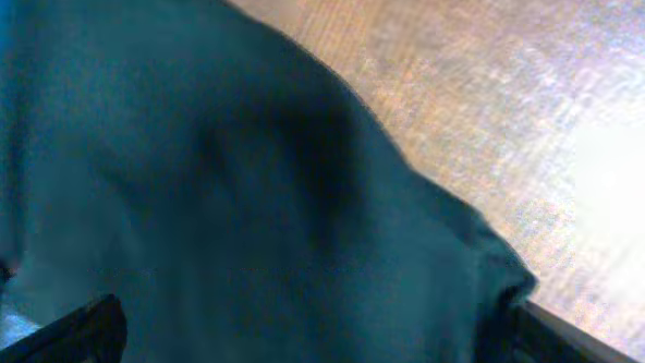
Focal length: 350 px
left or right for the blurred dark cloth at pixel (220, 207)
left
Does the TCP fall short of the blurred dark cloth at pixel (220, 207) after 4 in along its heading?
no
